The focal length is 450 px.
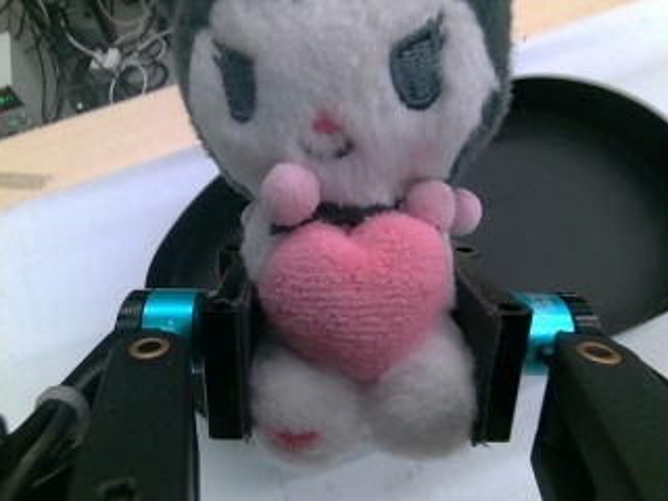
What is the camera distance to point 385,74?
0.197ft

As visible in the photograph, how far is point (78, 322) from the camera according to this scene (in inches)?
9.30

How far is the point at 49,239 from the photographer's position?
261mm

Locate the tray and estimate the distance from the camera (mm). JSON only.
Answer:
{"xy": [652, 199], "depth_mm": 273}

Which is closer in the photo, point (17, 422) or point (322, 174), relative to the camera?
point (322, 174)

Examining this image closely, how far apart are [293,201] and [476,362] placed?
4.1 centimetres

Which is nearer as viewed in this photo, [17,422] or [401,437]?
[401,437]

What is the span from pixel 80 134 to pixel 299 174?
326mm

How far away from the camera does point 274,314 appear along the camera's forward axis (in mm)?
73

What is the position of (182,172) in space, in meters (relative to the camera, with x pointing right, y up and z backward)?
(-0.099, 0.051, -0.286)

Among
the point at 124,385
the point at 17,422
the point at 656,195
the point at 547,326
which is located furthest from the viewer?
the point at 656,195

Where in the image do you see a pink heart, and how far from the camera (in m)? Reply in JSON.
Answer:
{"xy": [358, 289], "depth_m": 0.067}

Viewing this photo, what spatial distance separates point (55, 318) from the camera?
0.779 ft

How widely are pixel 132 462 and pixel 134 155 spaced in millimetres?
306

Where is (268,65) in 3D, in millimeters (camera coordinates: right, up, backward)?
(-9, 25, -60)

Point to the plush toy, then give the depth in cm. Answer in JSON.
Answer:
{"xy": [349, 126], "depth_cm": 6.3}

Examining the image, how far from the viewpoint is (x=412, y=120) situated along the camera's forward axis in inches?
2.52

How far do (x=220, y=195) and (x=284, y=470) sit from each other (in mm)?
144

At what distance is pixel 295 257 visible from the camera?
6.8 centimetres

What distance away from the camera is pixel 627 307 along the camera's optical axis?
0.244m
